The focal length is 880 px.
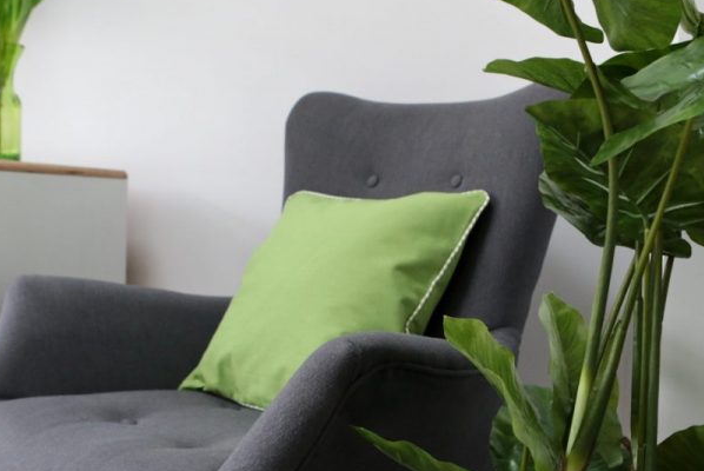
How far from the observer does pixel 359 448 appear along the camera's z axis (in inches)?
37.7

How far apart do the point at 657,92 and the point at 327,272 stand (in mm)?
793

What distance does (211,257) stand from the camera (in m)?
2.05

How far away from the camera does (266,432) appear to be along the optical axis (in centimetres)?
90

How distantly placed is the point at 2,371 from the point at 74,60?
42.0 inches

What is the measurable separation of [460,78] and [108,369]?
90 centimetres

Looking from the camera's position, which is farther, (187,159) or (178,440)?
(187,159)

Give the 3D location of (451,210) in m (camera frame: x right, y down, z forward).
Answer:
(0.16, -0.04, 1.39)

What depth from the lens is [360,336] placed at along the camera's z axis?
941 mm

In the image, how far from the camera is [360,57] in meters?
1.89

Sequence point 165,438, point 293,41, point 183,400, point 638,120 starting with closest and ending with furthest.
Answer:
point 638,120 → point 165,438 → point 183,400 → point 293,41

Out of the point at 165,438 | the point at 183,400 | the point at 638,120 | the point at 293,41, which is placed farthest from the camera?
the point at 293,41

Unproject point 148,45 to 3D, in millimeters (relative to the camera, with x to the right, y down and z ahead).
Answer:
(-478, -450, 2105)

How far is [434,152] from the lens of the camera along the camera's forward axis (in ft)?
5.05

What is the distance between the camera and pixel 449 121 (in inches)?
60.6

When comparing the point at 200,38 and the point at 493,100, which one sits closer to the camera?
the point at 493,100

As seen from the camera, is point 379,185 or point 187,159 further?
point 187,159

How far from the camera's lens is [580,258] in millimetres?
1725

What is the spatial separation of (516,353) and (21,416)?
0.72 meters

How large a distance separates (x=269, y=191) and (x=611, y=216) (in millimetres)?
1310

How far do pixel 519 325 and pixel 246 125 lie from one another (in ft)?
2.95

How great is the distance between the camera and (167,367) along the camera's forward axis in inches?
60.5

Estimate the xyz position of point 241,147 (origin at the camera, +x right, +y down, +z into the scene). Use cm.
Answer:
(-25, -20, 202)
